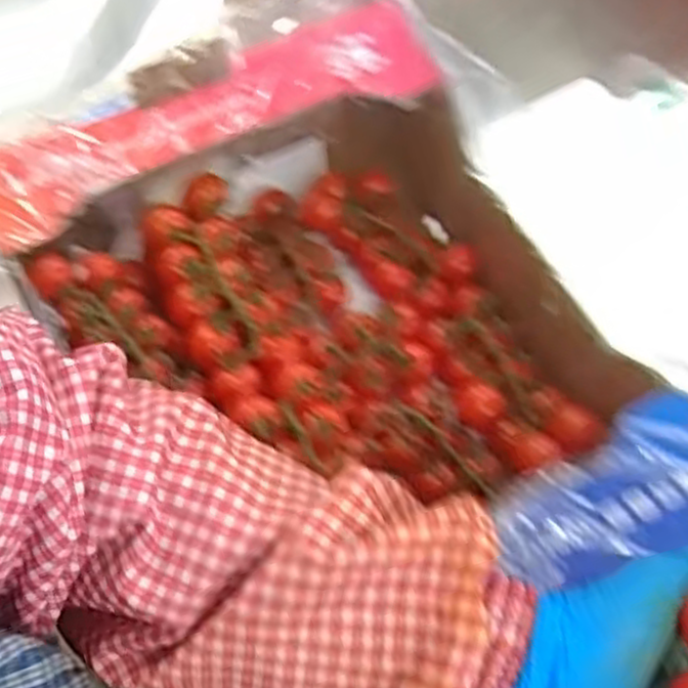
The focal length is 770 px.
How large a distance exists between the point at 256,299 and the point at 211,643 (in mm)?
256

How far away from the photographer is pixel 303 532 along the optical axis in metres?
0.256

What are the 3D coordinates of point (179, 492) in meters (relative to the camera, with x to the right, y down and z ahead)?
(-0.061, 0.055, 0.268)

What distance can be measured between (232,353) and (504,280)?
0.182 m

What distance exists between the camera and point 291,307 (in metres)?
0.513

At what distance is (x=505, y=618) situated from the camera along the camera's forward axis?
0.892 ft

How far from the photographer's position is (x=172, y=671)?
0.255 meters

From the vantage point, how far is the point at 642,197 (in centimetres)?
76.7

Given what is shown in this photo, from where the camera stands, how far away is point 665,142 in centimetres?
80.1

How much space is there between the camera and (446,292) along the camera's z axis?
1.771ft

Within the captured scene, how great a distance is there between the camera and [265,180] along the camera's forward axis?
22.42 inches

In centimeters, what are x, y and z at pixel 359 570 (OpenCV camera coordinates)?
(0.3, 7.6, 25.2)

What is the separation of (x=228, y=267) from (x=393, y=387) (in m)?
0.128

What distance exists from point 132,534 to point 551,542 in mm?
213

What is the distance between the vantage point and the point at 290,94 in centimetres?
51.2

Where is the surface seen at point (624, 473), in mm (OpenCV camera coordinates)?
(129, 67, 405)

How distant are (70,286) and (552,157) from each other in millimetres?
484
